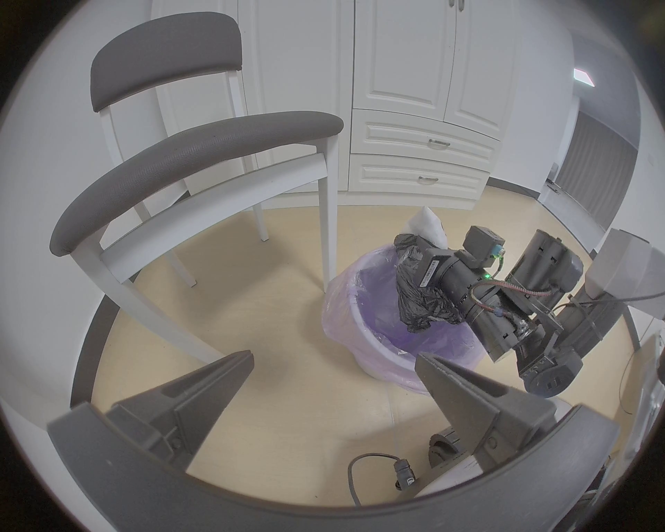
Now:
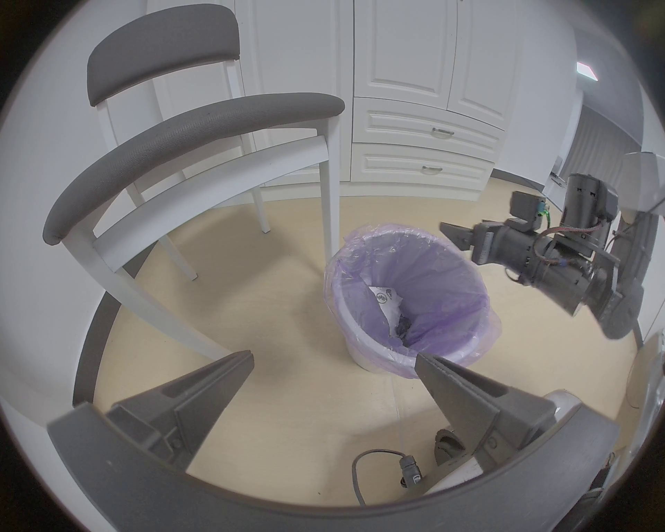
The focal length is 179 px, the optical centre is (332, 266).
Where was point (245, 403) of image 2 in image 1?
[243, 409]
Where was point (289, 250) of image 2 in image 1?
[287, 259]
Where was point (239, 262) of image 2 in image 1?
[237, 270]
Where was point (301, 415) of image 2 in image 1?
[298, 421]
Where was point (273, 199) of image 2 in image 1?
[272, 207]
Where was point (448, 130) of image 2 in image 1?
[444, 141]
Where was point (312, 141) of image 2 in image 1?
[312, 158]
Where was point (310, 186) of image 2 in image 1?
[309, 195]
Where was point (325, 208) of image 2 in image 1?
[323, 221]
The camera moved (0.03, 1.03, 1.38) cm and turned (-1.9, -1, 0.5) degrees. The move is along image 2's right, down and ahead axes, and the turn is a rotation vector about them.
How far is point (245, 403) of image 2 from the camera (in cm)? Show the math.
In image 1: (243, 409)
Lens distortion: too large to triangulate
Depth by eye ≈ 31.5 cm
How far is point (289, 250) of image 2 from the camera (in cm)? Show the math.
In image 1: (287, 259)
Lens distortion: small
Without the rotation = (287, 259) rotated by (1.9, 1, -0.5) degrees = (290, 253)
Shift in y = 253 − 250 = 3 px, too small to triangulate
Depth by eye ≈ 61.7 cm
